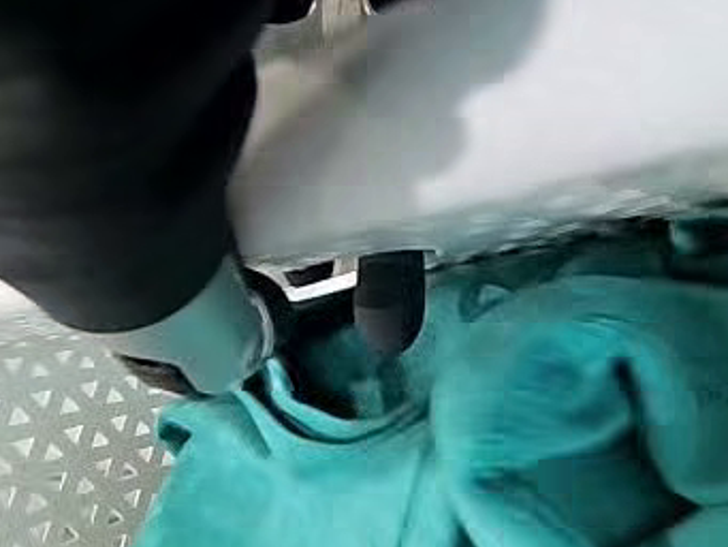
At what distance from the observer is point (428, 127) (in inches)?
2.79

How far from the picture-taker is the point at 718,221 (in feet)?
0.413

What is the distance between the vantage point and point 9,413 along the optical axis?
0.190 meters

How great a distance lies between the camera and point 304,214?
8.1cm

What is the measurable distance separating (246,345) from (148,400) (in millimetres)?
142

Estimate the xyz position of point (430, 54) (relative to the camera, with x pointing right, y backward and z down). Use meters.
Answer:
(0.006, -0.068, -0.021)

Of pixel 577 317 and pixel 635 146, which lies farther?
pixel 577 317

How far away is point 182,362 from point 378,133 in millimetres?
37

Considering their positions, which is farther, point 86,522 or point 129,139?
point 86,522

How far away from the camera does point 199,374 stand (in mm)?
87

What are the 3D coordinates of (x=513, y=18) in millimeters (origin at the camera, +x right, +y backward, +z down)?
(14, -65, -23)

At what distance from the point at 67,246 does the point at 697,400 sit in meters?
0.107

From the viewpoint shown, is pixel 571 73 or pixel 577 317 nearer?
pixel 571 73

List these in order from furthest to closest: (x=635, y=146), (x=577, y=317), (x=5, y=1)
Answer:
(x=577, y=317) → (x=635, y=146) → (x=5, y=1)

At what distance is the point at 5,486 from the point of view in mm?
188

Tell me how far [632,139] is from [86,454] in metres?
0.189

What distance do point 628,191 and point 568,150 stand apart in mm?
19

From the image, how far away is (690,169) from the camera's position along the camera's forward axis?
78 millimetres

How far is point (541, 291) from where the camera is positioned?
133 mm

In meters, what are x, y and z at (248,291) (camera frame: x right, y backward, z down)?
(-0.015, -0.087, 0.002)

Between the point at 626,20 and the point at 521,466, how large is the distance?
0.266 feet

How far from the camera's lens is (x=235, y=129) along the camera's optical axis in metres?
0.066

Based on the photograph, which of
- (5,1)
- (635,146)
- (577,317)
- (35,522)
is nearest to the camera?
(5,1)
